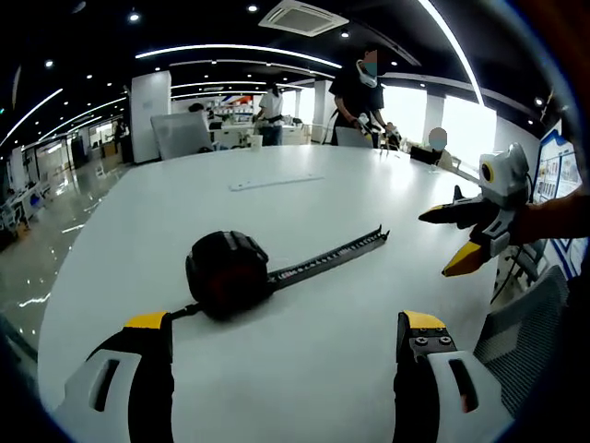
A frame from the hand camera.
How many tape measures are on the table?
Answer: One tape measure
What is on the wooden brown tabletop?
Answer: The tabletop is white, not brown; a tape measure and a thin strip are on it.
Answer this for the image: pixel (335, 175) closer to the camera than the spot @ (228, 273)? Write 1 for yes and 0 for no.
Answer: 0
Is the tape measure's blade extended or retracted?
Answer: Extended
